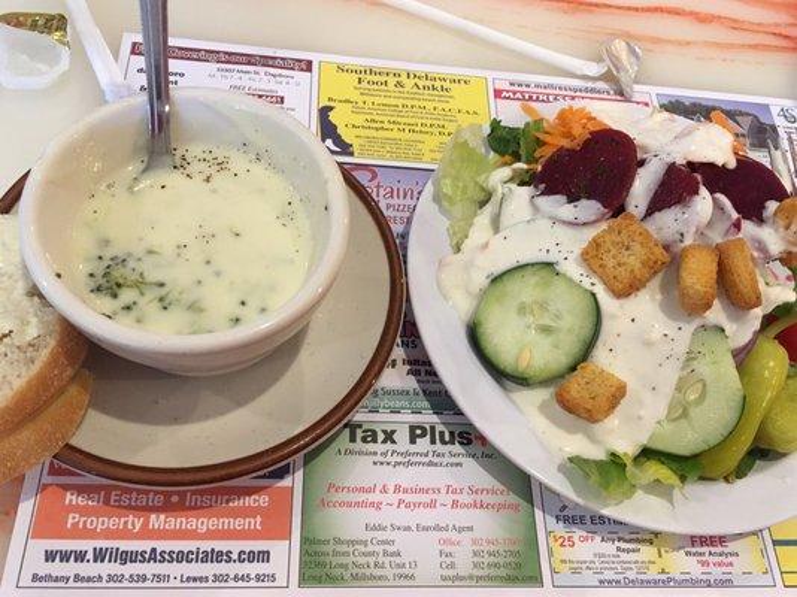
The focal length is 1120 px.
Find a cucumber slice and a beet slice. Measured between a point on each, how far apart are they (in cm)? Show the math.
Cucumber slice: at (535, 324), depth ≈ 40.5 cm
Beet slice: at (593, 169), depth ≈ 42.5 cm
Difference across the image ≈ 6.3 cm
Depth difference = 42.5 - 40.5 = 2.0 cm
Straight-line distance = sqrt(difference across the image^2 + depth difference^2) = sqrt(6.3^2 + 2.0^2) = 6.6 cm
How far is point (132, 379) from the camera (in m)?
0.37
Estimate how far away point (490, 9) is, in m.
0.55
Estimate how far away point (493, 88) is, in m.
0.52
